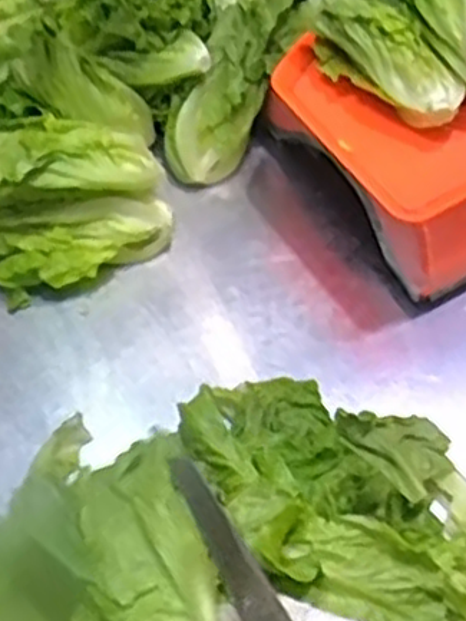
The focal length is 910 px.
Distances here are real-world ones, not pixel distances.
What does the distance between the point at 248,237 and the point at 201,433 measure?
253 mm

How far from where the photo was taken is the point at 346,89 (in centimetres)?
76.7

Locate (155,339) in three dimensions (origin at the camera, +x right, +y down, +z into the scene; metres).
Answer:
(-0.066, 0.024, 0.779)

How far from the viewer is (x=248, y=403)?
723 mm

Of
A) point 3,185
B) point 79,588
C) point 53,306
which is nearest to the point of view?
point 79,588

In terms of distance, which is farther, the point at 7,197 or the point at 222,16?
the point at 222,16

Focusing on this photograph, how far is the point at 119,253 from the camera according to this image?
79.3 cm

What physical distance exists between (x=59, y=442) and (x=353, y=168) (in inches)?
12.54

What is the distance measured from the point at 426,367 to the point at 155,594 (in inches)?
13.46

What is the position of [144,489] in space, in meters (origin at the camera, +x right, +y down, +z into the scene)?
(-0.054, 0.109, 0.560)

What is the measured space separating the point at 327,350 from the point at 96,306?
204 mm

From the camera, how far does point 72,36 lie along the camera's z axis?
832 millimetres

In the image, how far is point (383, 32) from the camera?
721 millimetres

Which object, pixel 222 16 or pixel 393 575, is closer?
pixel 393 575

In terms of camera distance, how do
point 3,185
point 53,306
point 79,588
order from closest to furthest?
point 79,588
point 3,185
point 53,306

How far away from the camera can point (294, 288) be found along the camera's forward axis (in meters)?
0.803

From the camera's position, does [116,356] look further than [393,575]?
Yes

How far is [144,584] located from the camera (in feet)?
1.714

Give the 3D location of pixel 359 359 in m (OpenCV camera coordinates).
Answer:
(0.106, 0.041, 0.770)

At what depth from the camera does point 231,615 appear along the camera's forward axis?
0.473 metres

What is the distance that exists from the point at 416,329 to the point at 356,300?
0.059m

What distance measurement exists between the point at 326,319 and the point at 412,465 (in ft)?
0.521

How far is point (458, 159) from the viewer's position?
0.747m
